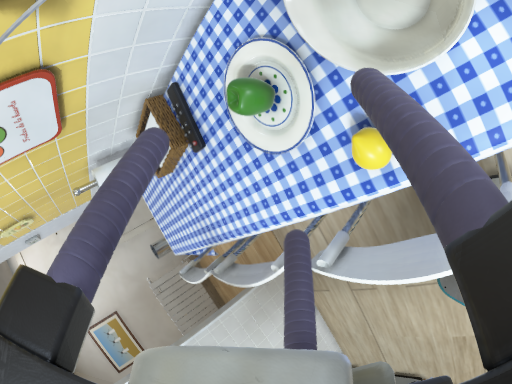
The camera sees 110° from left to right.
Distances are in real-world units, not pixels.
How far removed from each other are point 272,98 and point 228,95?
7.4 centimetres

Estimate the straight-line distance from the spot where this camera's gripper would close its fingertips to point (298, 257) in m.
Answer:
0.06

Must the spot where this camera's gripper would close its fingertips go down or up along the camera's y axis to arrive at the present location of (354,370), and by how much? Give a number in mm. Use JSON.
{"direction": "down", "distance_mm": 61}

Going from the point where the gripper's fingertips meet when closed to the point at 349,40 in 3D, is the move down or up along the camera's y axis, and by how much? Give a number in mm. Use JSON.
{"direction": "up", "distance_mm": 174}

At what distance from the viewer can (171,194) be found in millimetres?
996

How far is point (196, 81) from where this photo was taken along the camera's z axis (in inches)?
23.43

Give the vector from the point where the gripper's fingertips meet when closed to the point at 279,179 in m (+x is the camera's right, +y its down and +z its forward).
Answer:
(0.040, -0.007, 0.400)

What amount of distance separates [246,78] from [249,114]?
6.1 cm

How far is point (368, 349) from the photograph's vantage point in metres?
1.69

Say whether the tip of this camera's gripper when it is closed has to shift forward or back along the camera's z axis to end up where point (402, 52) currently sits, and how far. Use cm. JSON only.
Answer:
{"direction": "forward", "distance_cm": 11.0}

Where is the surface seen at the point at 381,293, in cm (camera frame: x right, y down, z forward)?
(75.9, 61.4, 140.5)

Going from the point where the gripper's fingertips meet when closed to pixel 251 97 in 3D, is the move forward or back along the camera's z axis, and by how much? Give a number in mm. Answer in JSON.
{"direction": "forward", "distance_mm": 258}

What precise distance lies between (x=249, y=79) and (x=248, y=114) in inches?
2.29

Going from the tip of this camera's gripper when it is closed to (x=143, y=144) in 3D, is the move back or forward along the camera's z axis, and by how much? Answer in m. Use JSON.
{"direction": "back", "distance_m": 0.028}

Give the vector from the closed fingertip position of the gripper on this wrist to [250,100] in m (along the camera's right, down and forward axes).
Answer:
(-0.017, -0.125, 0.260)

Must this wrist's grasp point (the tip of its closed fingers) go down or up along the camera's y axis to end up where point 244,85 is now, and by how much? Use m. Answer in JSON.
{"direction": "up", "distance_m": 0.149}

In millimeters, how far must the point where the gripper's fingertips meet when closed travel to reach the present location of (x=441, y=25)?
268

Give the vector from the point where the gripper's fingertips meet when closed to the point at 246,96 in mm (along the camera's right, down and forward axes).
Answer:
(-23, -130, 255)

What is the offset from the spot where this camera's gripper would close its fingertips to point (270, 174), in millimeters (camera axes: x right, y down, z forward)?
(22, -18, 413)

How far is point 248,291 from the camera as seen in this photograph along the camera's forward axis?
65.99 inches
